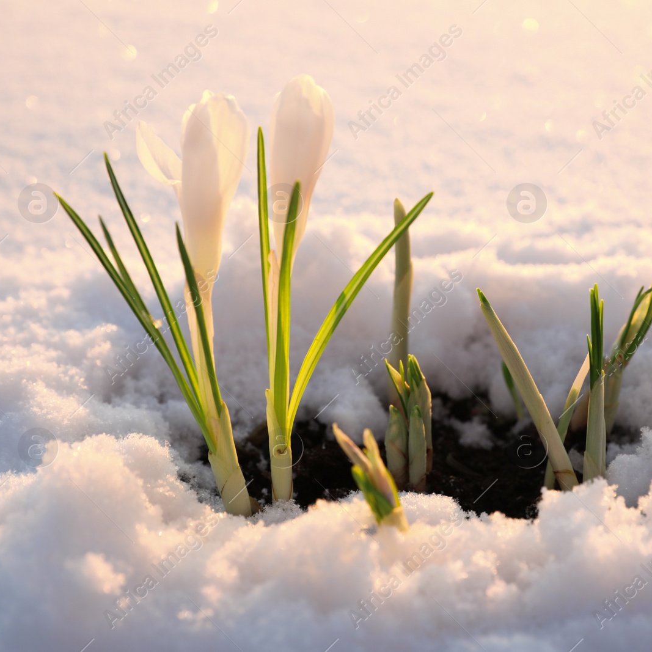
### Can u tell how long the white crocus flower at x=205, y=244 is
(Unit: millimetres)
92 millimetres

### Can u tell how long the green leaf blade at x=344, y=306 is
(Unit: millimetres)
66 millimetres

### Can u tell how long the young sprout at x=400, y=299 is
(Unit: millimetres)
58 millimetres

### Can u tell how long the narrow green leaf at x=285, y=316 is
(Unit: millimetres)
62 millimetres

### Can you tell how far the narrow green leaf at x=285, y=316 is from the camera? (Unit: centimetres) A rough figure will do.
24 centimetres

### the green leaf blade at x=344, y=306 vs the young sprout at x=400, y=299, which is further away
The young sprout

